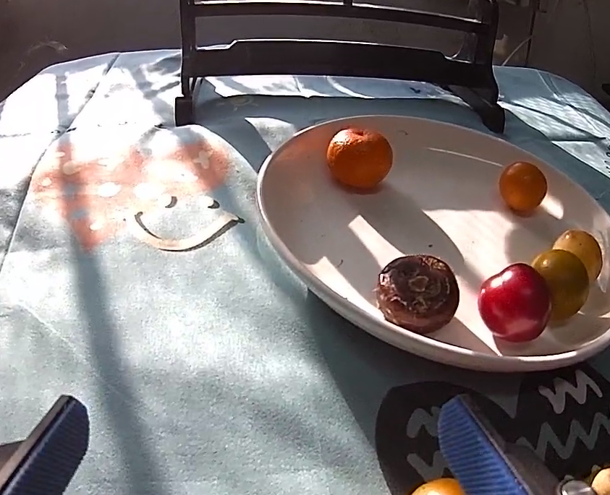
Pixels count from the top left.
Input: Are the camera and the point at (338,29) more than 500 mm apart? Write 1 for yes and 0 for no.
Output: 1
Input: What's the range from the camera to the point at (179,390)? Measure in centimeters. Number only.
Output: 18.8
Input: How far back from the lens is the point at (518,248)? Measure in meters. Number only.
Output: 0.287
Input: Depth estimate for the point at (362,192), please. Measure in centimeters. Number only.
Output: 32.0
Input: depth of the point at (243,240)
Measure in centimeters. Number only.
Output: 27.3
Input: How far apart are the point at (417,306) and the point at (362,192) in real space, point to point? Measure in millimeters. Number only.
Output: 132
